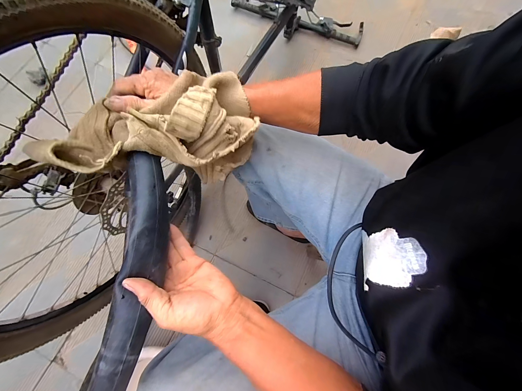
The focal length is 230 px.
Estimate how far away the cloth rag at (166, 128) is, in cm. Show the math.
Opposite edges: (24, 144), (251, 152)
Actual size ≈ 29.5 cm
Apparent size = √((251 - 24)² + (152 - 144)²) = 227 px
Distance from the camera = focal length · actual size / apparent size = 230 · 29.5 / 227 = 29.9 cm
